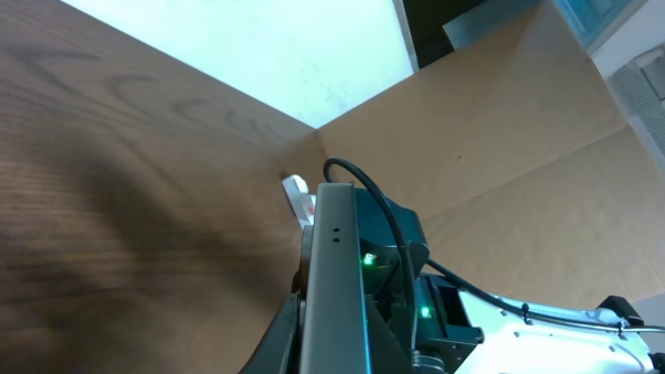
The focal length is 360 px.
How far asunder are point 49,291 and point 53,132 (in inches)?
5.78

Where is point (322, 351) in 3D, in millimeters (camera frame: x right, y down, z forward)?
(-2, 30, 66)

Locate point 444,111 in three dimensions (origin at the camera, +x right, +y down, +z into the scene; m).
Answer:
(0.319, -0.214, 1.013)

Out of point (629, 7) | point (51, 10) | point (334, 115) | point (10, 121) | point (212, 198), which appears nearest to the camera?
point (10, 121)

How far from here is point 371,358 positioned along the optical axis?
0.065 metres

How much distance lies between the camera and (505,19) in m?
0.989

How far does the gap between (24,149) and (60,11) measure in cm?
19.9

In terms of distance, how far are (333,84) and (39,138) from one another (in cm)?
69.0

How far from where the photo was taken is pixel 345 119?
1122mm

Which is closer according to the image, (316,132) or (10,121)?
(10,121)

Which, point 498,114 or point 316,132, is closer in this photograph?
point 498,114

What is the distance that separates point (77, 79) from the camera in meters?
0.379

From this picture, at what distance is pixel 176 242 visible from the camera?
0.403 m

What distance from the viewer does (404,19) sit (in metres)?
0.760

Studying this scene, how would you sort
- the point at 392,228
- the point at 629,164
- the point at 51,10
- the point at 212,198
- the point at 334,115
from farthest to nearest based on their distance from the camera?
the point at 334,115
the point at 629,164
the point at 212,198
the point at 51,10
the point at 392,228

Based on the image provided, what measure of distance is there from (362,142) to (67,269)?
0.885m

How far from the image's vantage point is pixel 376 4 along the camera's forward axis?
67.2 cm

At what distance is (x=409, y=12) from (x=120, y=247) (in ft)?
2.723

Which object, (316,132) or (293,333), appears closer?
(293,333)

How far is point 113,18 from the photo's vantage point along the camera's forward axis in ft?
1.511

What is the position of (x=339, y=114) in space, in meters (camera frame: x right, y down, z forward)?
(0.023, -0.230, 1.133)

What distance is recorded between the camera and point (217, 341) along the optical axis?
391mm

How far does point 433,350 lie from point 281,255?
0.392m
